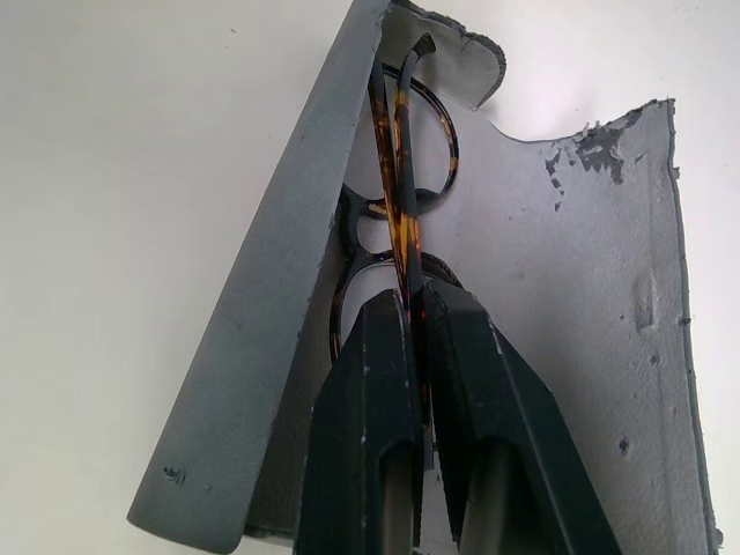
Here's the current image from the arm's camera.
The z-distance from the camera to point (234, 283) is 8.8 centimetres.
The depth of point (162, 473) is 7.2 centimetres.
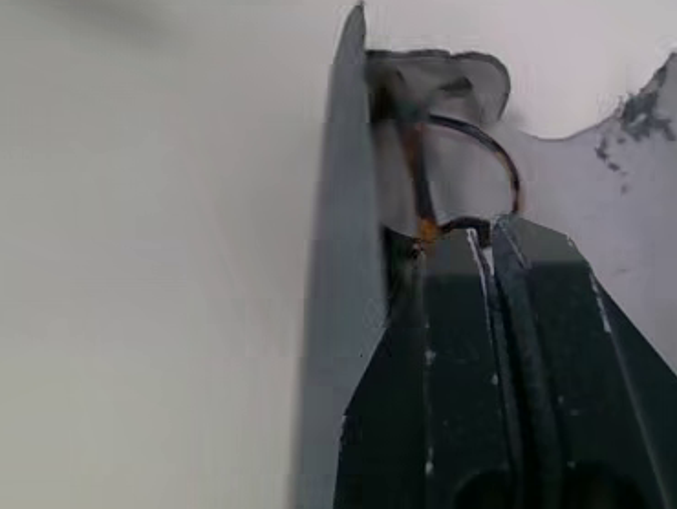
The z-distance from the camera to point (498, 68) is 21.6 centimetres.
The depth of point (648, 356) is 6.6 centimetres.
